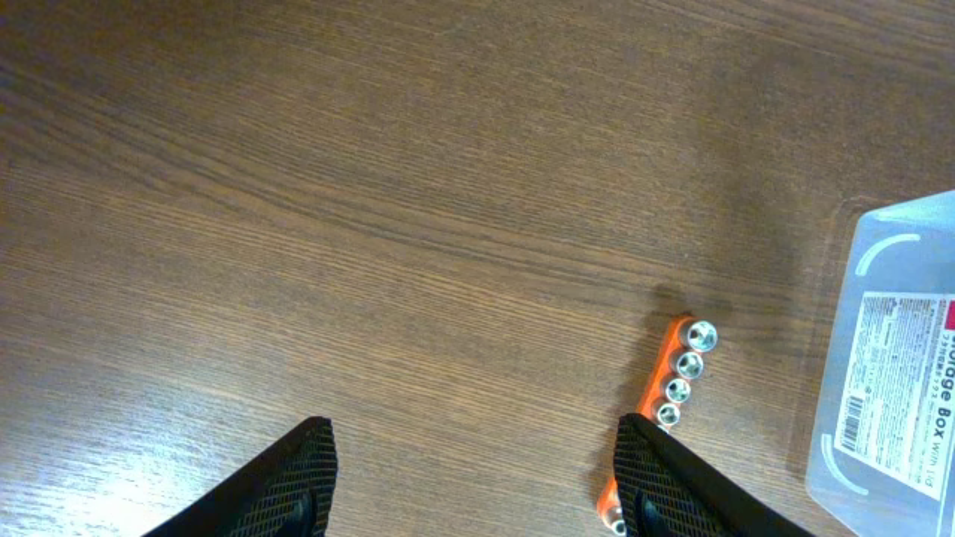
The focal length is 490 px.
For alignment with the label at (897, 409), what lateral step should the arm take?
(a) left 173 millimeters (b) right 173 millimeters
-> b
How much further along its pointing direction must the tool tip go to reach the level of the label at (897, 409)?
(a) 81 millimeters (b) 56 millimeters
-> a
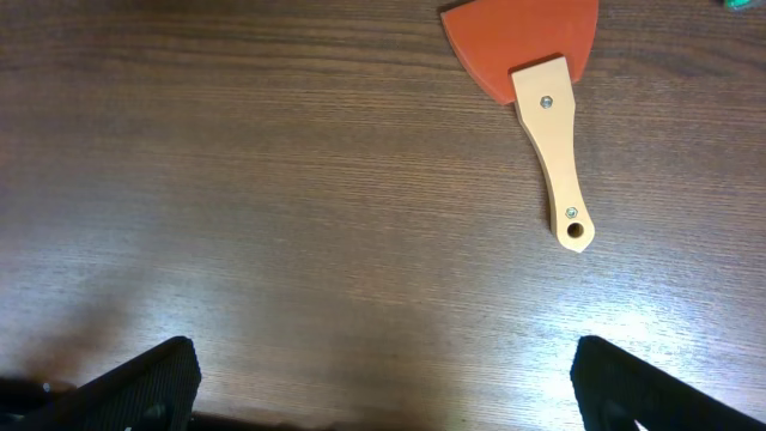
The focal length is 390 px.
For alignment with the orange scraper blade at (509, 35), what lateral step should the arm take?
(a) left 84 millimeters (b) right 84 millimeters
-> b
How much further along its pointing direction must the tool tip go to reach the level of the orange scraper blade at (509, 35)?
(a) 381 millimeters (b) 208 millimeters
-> b
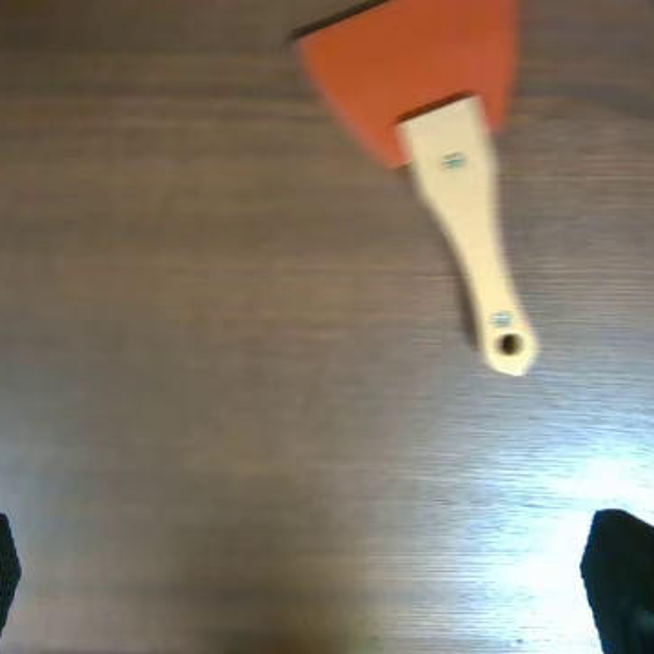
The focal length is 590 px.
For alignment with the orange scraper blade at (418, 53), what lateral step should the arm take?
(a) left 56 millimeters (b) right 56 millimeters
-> b
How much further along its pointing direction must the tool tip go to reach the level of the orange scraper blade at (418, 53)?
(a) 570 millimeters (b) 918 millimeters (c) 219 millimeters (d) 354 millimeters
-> c
